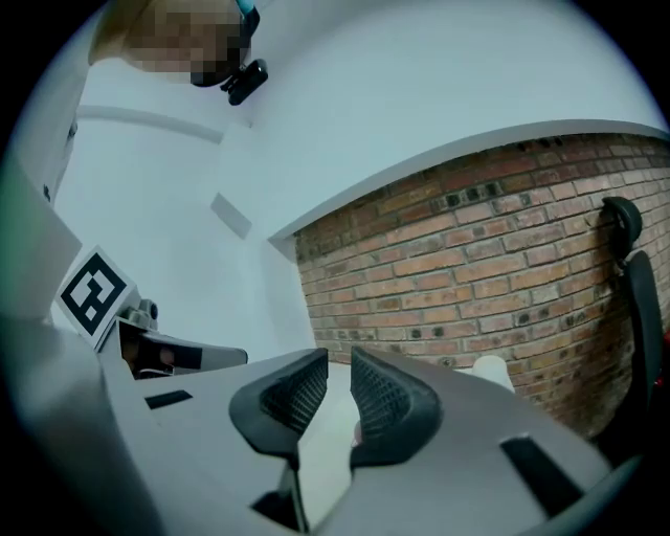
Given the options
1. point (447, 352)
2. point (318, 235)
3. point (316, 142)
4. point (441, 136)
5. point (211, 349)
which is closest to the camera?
point (211, 349)

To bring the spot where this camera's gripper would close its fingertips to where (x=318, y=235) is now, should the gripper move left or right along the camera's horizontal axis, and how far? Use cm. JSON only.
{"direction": "left", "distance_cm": 8.8}

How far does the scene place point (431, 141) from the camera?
329 mm

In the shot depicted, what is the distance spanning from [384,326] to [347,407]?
337mm

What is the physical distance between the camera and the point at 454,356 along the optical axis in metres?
0.46

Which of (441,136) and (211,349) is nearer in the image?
(211,349)

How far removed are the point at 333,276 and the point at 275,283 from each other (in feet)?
0.97

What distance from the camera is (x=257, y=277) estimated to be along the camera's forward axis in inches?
29.16

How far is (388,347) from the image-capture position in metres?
0.60

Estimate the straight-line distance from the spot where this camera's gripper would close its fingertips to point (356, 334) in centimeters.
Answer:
63.8

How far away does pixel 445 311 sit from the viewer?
19.01 inches

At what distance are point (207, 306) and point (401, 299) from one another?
836 millimetres

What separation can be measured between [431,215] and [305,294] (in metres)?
0.71

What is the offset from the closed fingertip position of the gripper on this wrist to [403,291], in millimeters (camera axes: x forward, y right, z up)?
(460, 255, -31)

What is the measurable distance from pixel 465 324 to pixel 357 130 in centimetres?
76.2

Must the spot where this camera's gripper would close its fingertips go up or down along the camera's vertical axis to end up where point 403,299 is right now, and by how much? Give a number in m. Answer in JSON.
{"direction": "down", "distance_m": 0.063}

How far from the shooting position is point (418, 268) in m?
0.53

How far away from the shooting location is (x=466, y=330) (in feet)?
1.44

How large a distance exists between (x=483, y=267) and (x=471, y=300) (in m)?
0.12

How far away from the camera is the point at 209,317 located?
587 mm

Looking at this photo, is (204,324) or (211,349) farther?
(204,324)

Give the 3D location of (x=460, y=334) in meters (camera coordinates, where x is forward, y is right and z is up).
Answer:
(0.452, 0.430, -0.229)

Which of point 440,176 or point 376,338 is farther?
point 376,338

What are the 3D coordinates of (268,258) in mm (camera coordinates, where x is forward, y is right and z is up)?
(768, -352, 57)

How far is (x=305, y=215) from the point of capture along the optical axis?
0.62 m

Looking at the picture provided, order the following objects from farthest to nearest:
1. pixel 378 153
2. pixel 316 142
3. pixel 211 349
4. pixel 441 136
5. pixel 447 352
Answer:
pixel 316 142, pixel 447 352, pixel 378 153, pixel 441 136, pixel 211 349

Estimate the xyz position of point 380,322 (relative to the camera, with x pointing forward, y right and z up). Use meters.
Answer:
(0.623, 0.177, -0.222)
